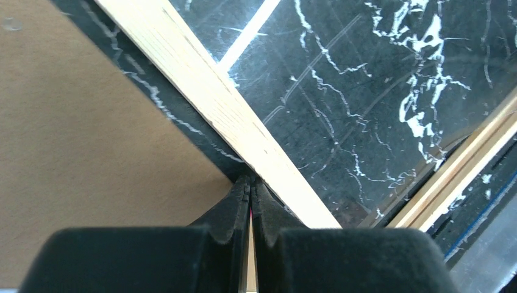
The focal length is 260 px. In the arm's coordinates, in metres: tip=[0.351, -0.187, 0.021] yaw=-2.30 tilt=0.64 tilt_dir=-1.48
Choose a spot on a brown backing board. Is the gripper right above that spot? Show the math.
Brown backing board: at (103, 168)
Going straight down, the gripper lands at: (247, 178)
Error right in the image ~ -0.069 m
Error up in the image ~ 0.023 m
Image right, in the arm's axes = (cos(yaw), sin(yaw)) = (cos(-2.30), sin(-2.30)) = (-0.666, -0.746)
Image up, in the arm's axes = (-sin(yaw), cos(yaw)) = (0.746, -0.666)
Move = error right * image right + error up * image up = -0.069 * (-0.666, -0.746) + 0.023 * (0.746, -0.666) = (0.063, 0.036) m
New position = tip + move = (0.351, -0.187) + (0.063, 0.036) = (0.414, -0.151) m
Length of the move = sqrt(0.063**2 + 0.036**2) = 0.073 m
Lined up (within 0.02 m)? 0.073 >= 0.02, so no
